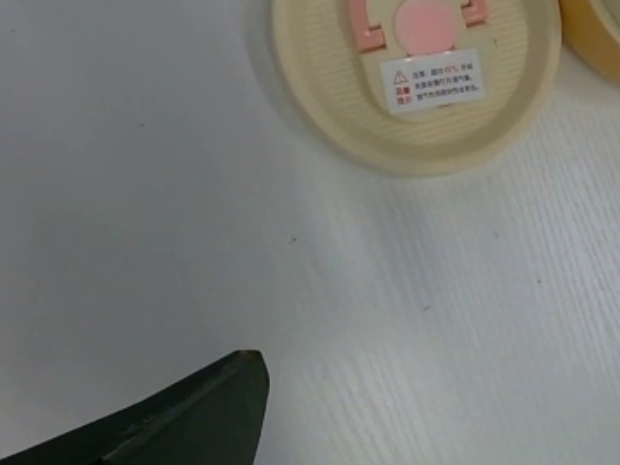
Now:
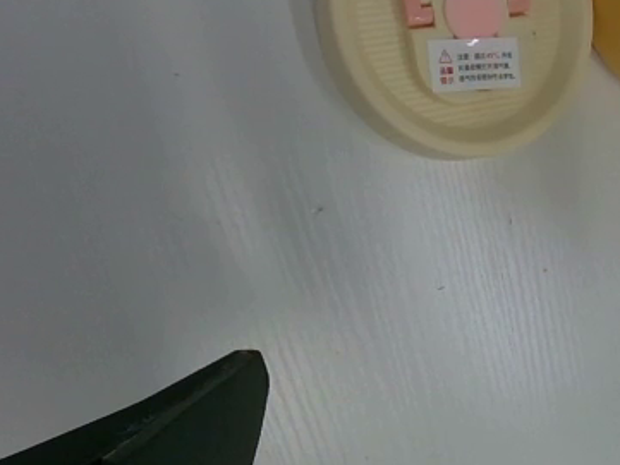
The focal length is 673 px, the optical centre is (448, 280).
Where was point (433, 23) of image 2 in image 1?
[384, 44]
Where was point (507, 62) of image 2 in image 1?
[468, 74]
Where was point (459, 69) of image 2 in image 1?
[416, 87]
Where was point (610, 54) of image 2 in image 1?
[587, 51]
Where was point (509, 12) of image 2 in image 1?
[465, 23]
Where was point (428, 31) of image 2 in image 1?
[380, 53]
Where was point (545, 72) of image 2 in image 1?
[513, 79]
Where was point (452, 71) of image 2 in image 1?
[409, 90]
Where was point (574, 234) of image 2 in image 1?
[568, 241]
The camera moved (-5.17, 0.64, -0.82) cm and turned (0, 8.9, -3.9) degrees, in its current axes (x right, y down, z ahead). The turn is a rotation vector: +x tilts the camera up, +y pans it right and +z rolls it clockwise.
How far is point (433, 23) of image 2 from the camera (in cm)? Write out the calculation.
Match in image 1: (384, 44)
Lens distortion: small
With the camera's turn undone = (384, 44) rotated by (0, -8.9, 3.9) degrees = (293, 30)
Disparity in x = 293 − 433 = -140 px
Pixels from centre = 293 − 448 = -155 px
Depth = (focal length × move right − pixels from centre × move ahead) ÷ disparity = (673 × (-5.17) − (-155) × (-0.82)) ÷ (-140) = (-3479.41 − 127.1) ÷ (-140) = -3606.51 ÷ (-140) = 25.8 cm
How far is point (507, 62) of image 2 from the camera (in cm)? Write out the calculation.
Match in image 1: (468, 74)
Lens distortion: small
With the camera's turn undone = (468, 74) rotated by (0, -8.9, 3.9) degrees = (377, 71)
Disparity in x = 377 − 507 = -130 px
Pixels from centre = 377 − 448 = -71 px
Depth = (focal length × move right − pixels from centre × move ahead) ÷ disparity = (673 × (-5.17) − (-71) × (-0.82)) ÷ (-130) = (-3479.41 − 58.22) ÷ (-130) = -3537.63 ÷ (-130) = 27.2 cm
